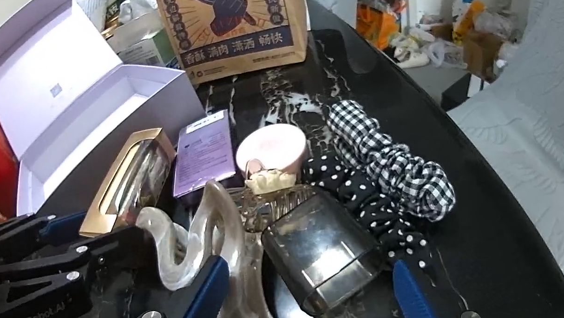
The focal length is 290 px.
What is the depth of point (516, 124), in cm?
51.5
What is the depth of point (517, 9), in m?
1.278
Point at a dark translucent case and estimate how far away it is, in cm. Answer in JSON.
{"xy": [327, 260], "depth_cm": 12.0}
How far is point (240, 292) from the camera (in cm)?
11.7
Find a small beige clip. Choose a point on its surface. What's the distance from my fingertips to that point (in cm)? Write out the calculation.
Where the fingertips would meet: at (314, 261), depth ≈ 12.9 cm
Small beige clip: at (270, 181), depth ≈ 14.1 cm
Forward = object depth - fingertip depth = 14.1 - 12.9 = 1.2 cm
Right of the fingertips ≈ -2.1 cm
Down from the fingertips ≈ -3.7 cm
Total distance = sqrt(forward^2 + right^2 + down^2) = sqrt(1.2^2 + (-2.1)^2 + (-3.7)^2) = 4.4 cm
